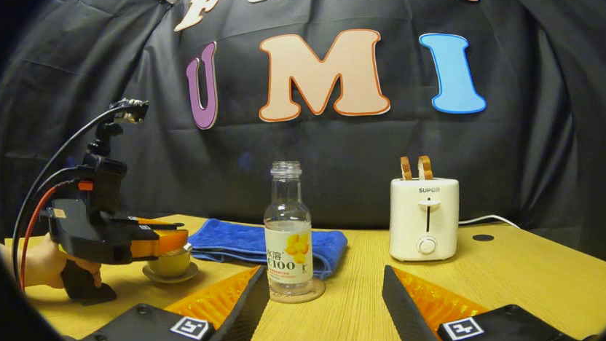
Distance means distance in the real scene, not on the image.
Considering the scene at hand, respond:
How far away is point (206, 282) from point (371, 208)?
46.8cm

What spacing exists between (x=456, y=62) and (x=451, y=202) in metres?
0.494

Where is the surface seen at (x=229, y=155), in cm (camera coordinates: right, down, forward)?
(-24.5, -5.5, 73.8)

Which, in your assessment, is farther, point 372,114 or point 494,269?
point 372,114

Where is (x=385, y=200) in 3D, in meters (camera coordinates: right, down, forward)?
(0.224, 0.094, 0.597)

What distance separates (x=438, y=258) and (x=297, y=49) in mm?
717

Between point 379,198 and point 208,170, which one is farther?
point 208,170

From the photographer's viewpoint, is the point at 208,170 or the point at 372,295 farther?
the point at 208,170

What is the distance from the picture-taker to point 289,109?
0.649m

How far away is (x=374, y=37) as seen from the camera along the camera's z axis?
1.851 ft

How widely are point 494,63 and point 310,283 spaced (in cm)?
81.5

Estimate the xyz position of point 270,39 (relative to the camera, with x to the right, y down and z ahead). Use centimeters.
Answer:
(-12.1, -48.4, 64.6)

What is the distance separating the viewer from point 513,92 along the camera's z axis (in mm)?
436

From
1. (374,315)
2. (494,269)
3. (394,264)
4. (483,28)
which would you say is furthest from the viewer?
(483,28)

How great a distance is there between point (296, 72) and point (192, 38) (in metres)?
0.637

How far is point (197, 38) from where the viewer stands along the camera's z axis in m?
0.799

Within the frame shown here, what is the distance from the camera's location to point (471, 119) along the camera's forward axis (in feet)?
1.622

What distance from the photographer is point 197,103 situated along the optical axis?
0.751 meters

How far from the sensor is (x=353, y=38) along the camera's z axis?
1.908 ft

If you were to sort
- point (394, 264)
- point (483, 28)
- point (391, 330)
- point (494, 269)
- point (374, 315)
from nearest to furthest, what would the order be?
point (391, 330)
point (374, 315)
point (494, 269)
point (394, 264)
point (483, 28)

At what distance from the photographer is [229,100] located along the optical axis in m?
0.725

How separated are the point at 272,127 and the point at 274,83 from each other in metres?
0.155

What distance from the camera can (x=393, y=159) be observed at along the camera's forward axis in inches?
22.75
